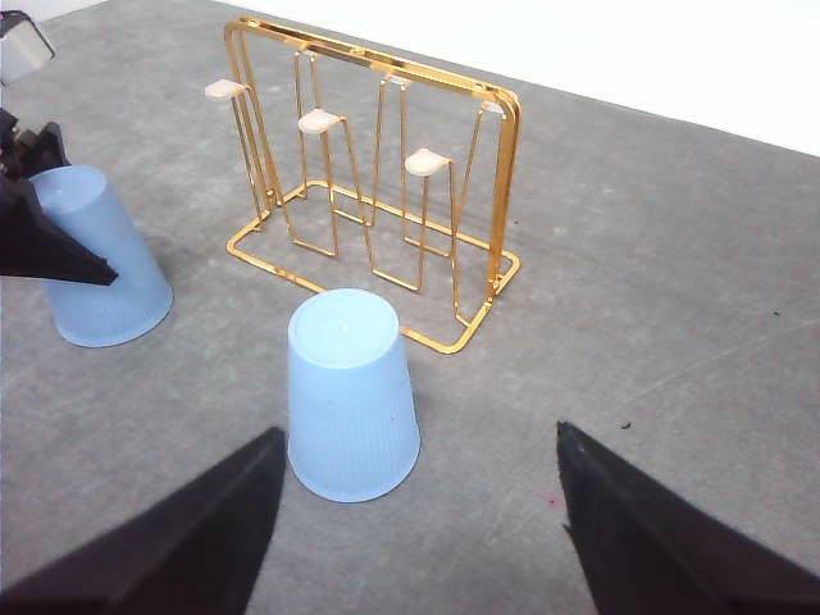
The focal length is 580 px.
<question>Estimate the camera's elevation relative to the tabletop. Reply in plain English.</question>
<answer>The camera is at 323 millimetres.</answer>
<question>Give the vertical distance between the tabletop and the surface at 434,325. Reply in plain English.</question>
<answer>Its height is 0 millimetres.</answer>
